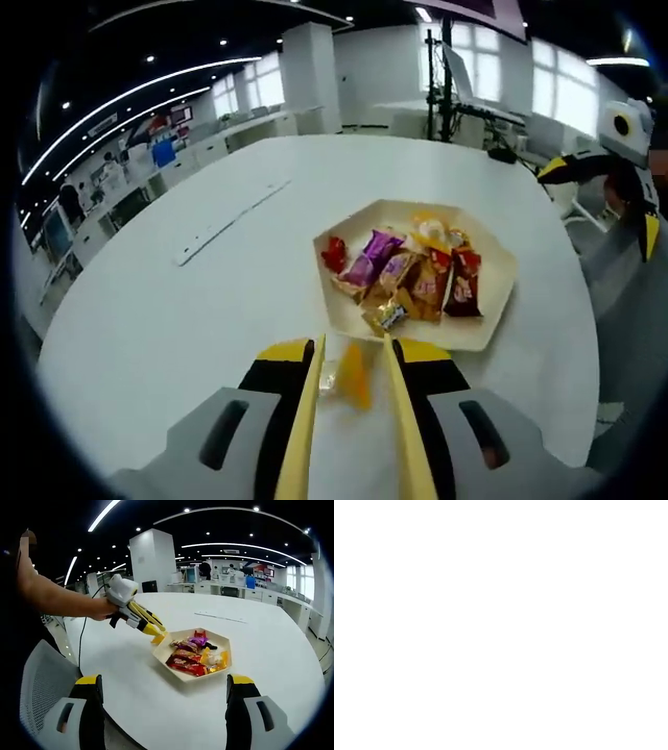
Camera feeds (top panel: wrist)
Prompt: What's the range from the camera to the round white table near (178, 312), in millimetres?
Response: 211 mm.

Prompt: What's the camera depth reading for the hexagonal paper tray near (475, 335), in millimetres?
Response: 151 mm.

Prompt: Measure how far the thin flat strip near (229, 221) and the small yellow wrapped candy near (355, 377) are from each other. Give it in millimetres.
Response: 347 mm.

Prompt: What's the depth to the thin flat strip near (229, 221), in millimetres?
Response: 361 mm.

Prompt: Compare the depth of the small yellow wrapped candy near (355, 377) and the spot at pixel (261, 120); which is closer to the camera?
Response: The small yellow wrapped candy near (355, 377).

